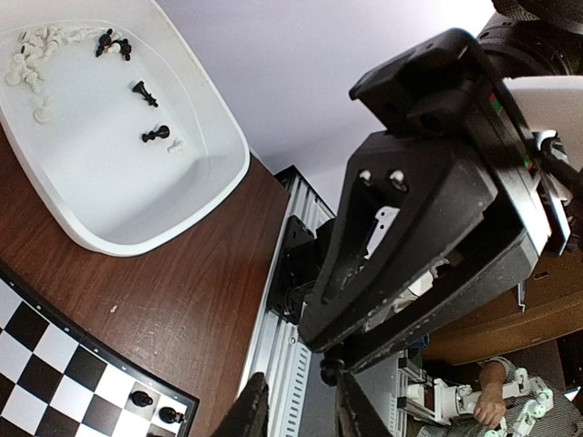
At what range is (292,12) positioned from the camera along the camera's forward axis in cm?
41.0

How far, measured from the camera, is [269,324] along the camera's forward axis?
0.43 metres

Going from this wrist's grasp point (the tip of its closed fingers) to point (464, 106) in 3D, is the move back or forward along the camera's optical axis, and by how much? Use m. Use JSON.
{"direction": "back", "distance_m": 0.025}

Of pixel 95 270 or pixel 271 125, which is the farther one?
pixel 271 125

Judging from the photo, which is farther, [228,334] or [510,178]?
[228,334]

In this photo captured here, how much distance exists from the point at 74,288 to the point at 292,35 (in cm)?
47.3

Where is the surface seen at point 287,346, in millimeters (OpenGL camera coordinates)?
(-19, -180, -441)

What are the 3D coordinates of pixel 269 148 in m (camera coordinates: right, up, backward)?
(-0.063, 0.161, -0.612)

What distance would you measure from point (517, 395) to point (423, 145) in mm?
1008

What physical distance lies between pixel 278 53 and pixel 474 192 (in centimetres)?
49.1

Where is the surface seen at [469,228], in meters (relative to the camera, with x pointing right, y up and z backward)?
(0.048, 0.000, -0.078)

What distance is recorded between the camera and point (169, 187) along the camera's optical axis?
1.211ft

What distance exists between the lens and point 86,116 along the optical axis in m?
0.29

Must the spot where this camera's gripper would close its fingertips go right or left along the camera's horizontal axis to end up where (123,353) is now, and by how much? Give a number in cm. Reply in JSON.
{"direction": "left", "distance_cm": 17.6}

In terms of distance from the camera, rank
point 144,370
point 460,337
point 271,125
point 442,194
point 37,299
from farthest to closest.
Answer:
point 460,337
point 271,125
point 144,370
point 37,299
point 442,194

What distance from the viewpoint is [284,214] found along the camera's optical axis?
564 millimetres

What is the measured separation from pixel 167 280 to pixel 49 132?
219mm

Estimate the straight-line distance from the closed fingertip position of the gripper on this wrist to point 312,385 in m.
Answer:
0.41

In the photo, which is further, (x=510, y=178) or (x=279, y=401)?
(x=279, y=401)

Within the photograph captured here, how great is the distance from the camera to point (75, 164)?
267 millimetres

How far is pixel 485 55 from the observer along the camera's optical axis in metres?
0.07

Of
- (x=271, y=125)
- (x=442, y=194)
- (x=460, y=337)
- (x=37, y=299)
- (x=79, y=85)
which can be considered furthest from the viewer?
(x=460, y=337)

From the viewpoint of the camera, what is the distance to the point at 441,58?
6.9cm

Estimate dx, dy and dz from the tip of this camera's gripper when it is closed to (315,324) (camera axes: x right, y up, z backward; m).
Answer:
(0.004, 0.021, -0.006)

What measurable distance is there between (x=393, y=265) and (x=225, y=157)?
0.36 m

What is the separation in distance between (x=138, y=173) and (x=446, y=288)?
35.5cm

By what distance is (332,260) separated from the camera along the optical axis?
0.364 ft
